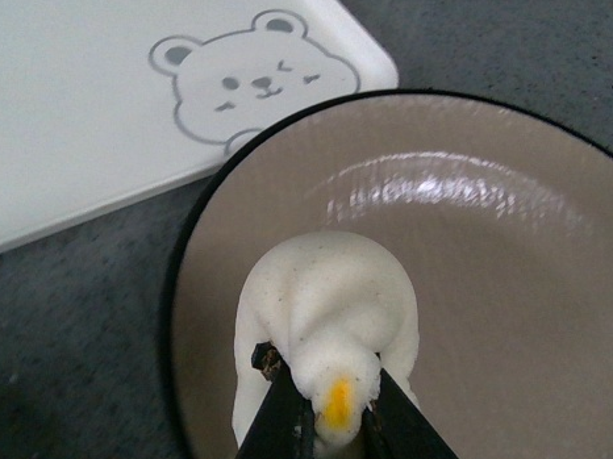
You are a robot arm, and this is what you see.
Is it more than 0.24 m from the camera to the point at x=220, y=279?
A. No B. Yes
A
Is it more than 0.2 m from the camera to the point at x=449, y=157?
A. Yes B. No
A
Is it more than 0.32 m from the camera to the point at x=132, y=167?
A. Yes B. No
B
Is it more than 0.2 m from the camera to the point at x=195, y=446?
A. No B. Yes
A
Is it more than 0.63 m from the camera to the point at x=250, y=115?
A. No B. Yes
A
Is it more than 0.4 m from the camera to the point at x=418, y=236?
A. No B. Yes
A
